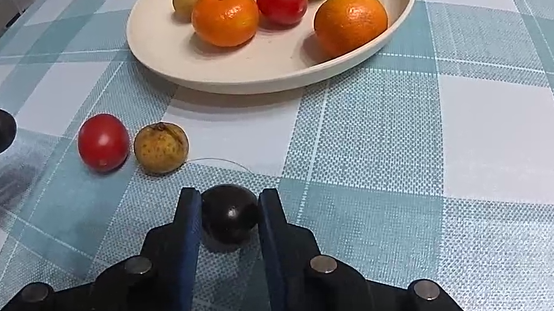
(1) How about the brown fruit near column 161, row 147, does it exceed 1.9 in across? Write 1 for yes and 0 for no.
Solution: 0
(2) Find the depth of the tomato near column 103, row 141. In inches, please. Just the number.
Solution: 7.0
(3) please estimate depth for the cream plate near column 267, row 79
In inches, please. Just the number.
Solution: 6.5
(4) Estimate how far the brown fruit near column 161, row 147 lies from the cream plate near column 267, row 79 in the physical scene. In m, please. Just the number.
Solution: 0.061
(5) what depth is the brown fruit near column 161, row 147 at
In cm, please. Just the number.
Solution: 16.5
